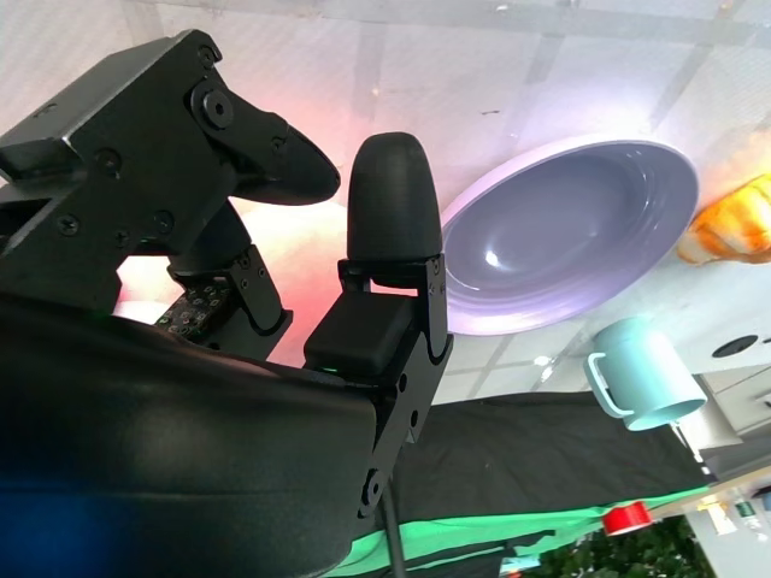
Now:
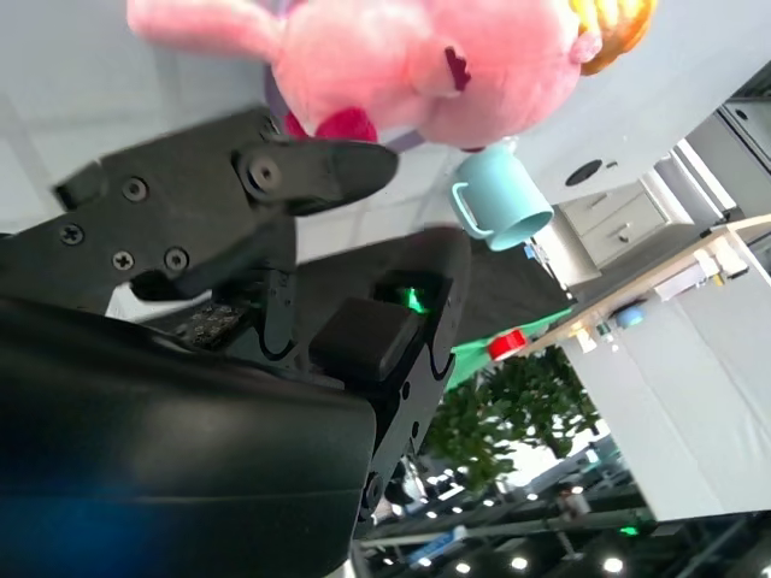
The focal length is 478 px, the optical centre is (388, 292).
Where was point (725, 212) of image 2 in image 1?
out of view
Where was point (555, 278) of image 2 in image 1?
[688, 446]
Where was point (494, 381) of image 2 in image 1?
[597, 542]
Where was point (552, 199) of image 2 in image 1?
[694, 368]
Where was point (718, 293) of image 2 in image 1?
out of view
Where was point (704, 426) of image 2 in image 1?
out of view
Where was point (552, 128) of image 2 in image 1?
[704, 304]
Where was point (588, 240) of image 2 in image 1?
[724, 399]
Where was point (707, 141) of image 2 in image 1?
out of view
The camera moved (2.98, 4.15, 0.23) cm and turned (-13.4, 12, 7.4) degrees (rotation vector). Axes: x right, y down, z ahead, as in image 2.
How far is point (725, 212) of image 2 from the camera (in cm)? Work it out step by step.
Match in image 1: out of view, so can't triangulate
Depth ≈ 190.2 cm
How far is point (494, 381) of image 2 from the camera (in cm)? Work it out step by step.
Match in image 1: (597, 542)
Lens distortion: small
Without the rotation = (597, 542) rotated by (13.4, -12, -7.4) degrees = (494, 384)
Parallax in y = 384 - 381 = 3 px, too small to triangulate
Depth ≈ 390.2 cm
